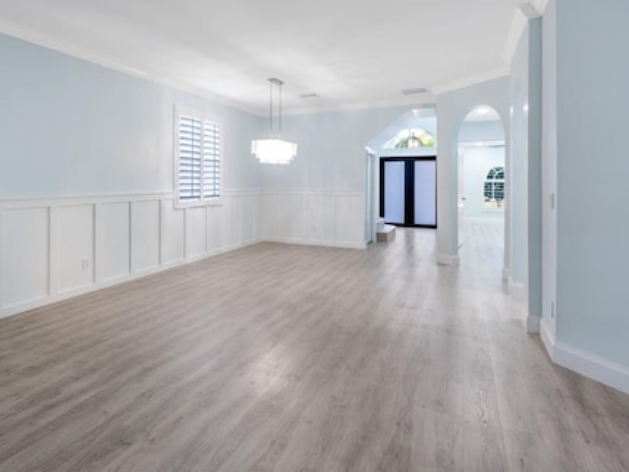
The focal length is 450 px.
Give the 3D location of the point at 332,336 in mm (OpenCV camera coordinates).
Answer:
(127, 816, 3736)

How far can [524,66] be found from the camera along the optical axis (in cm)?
433

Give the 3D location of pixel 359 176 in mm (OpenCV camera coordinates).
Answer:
(793, -1089, 8511)

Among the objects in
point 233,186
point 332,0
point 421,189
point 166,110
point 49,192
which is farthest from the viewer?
point 421,189

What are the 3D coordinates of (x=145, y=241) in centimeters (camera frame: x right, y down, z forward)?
(-224, 7, 578)

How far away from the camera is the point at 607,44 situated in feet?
9.95

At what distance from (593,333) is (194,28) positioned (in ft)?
13.0

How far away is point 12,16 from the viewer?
3.59 meters

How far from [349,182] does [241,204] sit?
6.76 feet

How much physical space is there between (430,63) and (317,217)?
12.6ft

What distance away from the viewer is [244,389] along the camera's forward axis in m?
2.68

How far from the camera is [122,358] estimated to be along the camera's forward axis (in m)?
3.04

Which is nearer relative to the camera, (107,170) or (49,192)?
(49,192)

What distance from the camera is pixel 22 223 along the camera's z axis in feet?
13.0

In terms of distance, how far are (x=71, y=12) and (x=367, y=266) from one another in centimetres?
496

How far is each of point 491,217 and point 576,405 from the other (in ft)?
40.9

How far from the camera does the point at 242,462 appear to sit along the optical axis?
1.96m

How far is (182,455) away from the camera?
198 centimetres

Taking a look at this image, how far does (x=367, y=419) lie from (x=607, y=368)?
5.43 feet

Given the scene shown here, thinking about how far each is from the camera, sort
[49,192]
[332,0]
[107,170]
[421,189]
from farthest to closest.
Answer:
[421,189] > [107,170] > [49,192] > [332,0]

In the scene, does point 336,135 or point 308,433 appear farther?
point 336,135

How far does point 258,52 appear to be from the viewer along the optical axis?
4.92 meters

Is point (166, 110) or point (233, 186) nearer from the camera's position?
point (166, 110)
